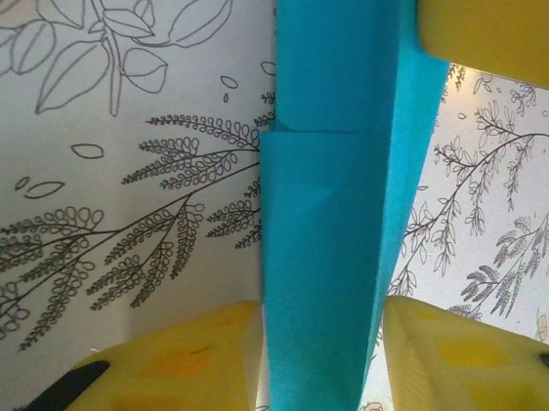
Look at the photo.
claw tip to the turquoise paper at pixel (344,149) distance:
0.04 m
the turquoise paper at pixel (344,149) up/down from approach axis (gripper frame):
0.04 m up
